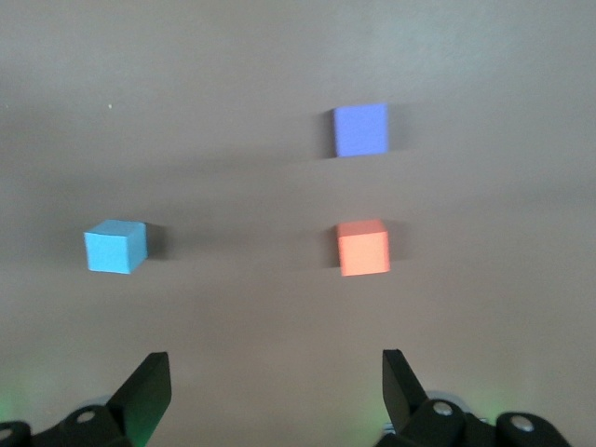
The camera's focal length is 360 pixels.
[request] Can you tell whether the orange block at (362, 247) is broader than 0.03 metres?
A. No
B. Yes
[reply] B
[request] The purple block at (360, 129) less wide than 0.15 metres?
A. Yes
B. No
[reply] A
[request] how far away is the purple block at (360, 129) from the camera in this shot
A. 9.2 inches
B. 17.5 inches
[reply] B
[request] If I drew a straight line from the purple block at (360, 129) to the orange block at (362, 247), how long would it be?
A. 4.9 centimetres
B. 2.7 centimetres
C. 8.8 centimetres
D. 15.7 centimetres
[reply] D
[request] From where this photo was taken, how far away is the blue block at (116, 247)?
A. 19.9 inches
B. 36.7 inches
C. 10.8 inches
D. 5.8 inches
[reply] A
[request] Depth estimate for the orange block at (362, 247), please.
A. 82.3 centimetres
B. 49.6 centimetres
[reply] B
